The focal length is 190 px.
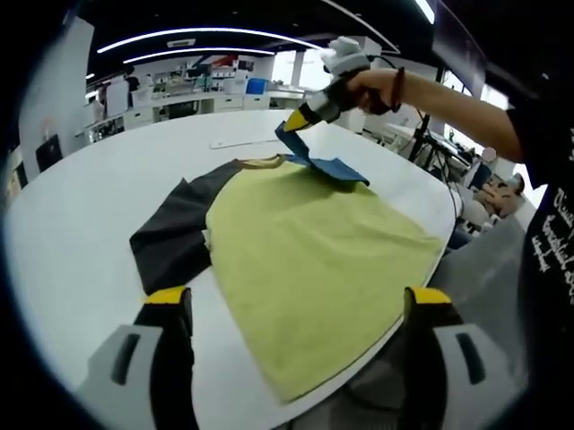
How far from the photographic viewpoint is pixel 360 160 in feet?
1.920

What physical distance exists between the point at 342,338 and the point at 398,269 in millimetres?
144

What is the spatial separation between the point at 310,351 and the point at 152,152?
2.125 feet

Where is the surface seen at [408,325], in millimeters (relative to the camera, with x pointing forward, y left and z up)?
(73, -60, -61)

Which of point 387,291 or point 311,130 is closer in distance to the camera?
point 387,291

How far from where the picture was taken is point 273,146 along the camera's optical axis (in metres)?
0.565

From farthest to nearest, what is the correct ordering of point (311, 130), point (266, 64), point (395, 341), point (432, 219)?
point (266, 64)
point (311, 130)
point (432, 219)
point (395, 341)

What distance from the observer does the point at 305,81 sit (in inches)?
201.64

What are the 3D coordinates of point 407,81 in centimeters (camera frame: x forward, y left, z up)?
(19.0, -16.3, 19.0)

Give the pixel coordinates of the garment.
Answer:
[314,261]

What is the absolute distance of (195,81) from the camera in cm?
402.2

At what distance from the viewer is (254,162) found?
43.6cm

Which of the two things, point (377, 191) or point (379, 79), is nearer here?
point (379, 79)

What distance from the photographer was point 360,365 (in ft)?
0.454

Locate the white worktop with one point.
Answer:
[82,225]

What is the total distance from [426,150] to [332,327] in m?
2.566

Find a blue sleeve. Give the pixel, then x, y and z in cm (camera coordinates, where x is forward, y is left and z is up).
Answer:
(336, 168), at (47.9, -10.8, 11.1)

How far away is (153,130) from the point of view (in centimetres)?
65.2

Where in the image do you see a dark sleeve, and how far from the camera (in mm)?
(179, 233), 234 mm

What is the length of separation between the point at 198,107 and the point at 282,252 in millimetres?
3315

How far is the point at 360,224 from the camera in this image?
31.7 cm
